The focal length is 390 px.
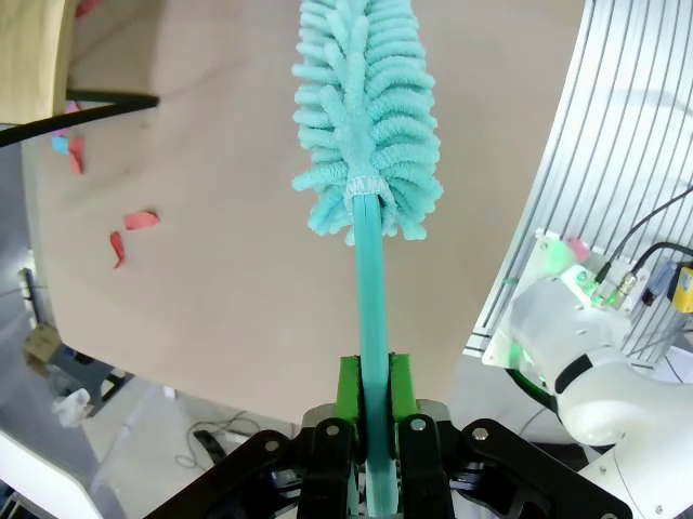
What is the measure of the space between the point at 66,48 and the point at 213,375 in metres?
0.438

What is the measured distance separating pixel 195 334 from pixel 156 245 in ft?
0.418

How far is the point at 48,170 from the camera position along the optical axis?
1.285ft

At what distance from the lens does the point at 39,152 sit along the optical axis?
0.381 m

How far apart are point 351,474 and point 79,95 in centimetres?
47.5

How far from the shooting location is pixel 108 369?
1.449 m

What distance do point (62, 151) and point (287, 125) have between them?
29.8 centimetres

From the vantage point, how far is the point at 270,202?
0.392 meters

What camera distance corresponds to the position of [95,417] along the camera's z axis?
82.47 inches

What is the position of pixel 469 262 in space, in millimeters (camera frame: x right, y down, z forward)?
(125, -5, 403)

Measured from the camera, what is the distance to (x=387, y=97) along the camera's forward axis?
0.459ft

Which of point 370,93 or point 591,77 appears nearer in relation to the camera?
point 370,93

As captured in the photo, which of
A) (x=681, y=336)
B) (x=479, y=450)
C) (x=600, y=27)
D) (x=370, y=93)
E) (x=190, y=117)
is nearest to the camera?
(x=479, y=450)

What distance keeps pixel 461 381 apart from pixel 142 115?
1508mm

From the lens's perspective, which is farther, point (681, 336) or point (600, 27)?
point (681, 336)

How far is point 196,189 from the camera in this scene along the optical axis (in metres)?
0.391

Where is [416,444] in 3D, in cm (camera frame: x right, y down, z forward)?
(1.6, 4.5, 9.1)

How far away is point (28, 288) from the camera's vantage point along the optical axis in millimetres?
1648

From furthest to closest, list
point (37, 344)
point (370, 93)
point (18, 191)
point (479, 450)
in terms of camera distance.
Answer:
point (37, 344)
point (18, 191)
point (370, 93)
point (479, 450)

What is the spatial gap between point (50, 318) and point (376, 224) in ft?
7.635

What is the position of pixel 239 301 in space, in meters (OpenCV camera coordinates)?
(-0.130, 0.041, 0.448)

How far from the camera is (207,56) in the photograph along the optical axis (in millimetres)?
329
